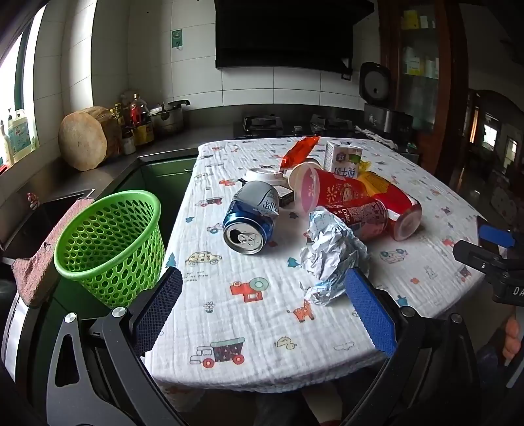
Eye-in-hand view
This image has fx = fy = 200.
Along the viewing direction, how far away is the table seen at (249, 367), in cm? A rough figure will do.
Approximately 15 cm.
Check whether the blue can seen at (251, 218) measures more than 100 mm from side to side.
No.
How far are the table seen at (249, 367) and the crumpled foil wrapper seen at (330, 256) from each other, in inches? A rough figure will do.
Approximately 5 in.
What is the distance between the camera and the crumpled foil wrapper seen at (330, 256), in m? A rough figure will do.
Approximately 0.19 m.
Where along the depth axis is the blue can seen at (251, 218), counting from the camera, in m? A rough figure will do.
Approximately 0.25 m.
